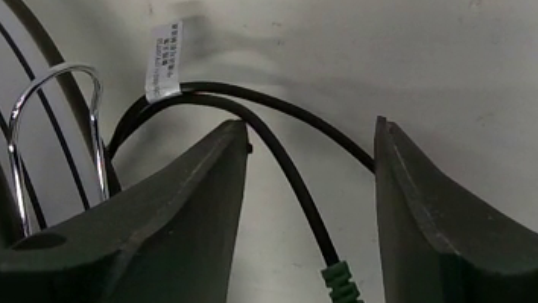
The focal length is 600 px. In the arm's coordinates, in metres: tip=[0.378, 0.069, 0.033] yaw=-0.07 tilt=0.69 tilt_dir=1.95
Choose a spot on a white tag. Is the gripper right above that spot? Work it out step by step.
White tag: at (167, 37)
Where the gripper would land: (336, 110)
Offset right in the picture ≈ -0.049 m
Offset up in the picture ≈ 0.019 m
Picture right, in the arm's axes = (cos(yaw), sin(yaw)) = (cos(-0.07), sin(-0.07)) = (0.998, -0.070)
Picture up, in the arm's axes = (-sin(yaw), cos(yaw)) = (0.070, 0.998)
Move = offset right * picture right + offset up * picture up = -0.049 * (0.998, -0.070) + 0.019 * (0.070, 0.998) = (-0.048, 0.022) m
Goal = tip + move = (0.378, 0.069) + (-0.048, 0.022) = (0.330, 0.091) m
Length of the move = sqrt((-0.048)^2 + 0.022^2) = 0.053 m
Lined up (within 0.02 m)? 0.053 >= 0.02, so no
